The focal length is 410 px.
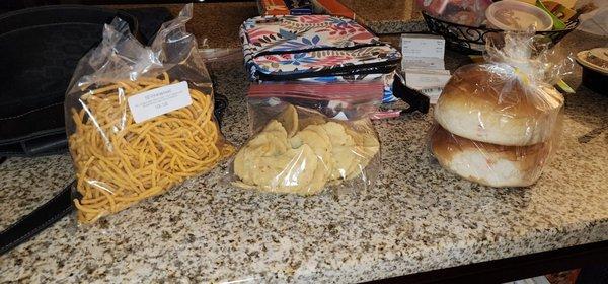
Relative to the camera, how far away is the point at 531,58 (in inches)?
25.5

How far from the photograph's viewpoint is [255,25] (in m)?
0.82

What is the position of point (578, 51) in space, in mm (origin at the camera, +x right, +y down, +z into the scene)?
(690, -228, 1040)

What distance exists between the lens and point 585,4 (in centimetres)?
124

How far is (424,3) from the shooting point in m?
1.03

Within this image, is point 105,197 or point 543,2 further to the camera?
point 543,2

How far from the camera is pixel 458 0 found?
3.27ft

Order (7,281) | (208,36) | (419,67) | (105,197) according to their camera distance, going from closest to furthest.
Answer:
(7,281)
(105,197)
(419,67)
(208,36)

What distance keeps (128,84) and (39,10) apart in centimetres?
23

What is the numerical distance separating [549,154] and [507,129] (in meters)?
0.10

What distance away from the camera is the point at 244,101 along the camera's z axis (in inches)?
31.8

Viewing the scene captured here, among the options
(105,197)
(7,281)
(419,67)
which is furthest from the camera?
(419,67)

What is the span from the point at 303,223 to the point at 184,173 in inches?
7.1

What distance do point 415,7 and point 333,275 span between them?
986 millimetres

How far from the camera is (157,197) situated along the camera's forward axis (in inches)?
21.7

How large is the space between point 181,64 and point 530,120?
0.47 m

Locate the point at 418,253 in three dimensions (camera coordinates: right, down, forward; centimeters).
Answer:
(13, 13, 48)

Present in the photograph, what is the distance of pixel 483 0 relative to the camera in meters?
0.99

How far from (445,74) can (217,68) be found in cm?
50

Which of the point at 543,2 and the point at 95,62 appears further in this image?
the point at 543,2

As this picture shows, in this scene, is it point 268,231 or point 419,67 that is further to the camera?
point 419,67

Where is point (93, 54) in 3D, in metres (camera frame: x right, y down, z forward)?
(-0.28, -0.12, 0.56)

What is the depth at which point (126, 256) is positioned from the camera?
47 cm
